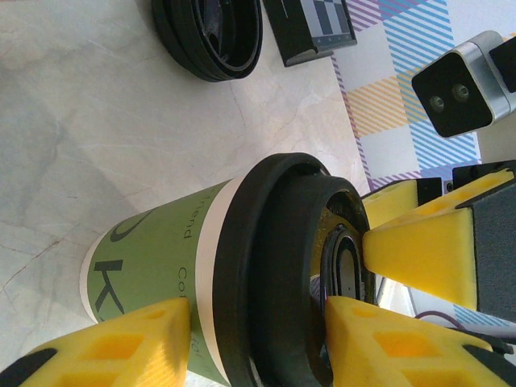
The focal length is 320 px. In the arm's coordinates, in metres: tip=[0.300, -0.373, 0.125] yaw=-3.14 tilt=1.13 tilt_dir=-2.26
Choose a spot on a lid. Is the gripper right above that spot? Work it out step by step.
Lid: at (266, 267)
Spot straight below the gripper: (256, 314)
Error right in the picture ≈ -0.006 m (measured parallel to the ground, though from here the point appears right of the landing spot)
Error up in the picture ≈ 0.013 m
Picture right, in the arm's axes = (cos(yaw), sin(yaw)) = (cos(-3.14), sin(-3.14)) = (-1.000, -0.002)
Picture up, in the arm's axes = (-sin(yaw), cos(yaw)) = (0.002, -1.000)
Move = error right × picture right + error up × picture up = -0.006 × (-1.000, -0.002) + 0.013 × (0.002, -1.000) = (0.006, -0.013) m
Goal = tip + move = (0.300, -0.373) + (0.006, -0.013) = (0.306, -0.386) m
Length of the move = √(0.006² + (-0.013)²) = 0.014 m
Lined up (within 0.02 m)? 0.014 < 0.02, so yes
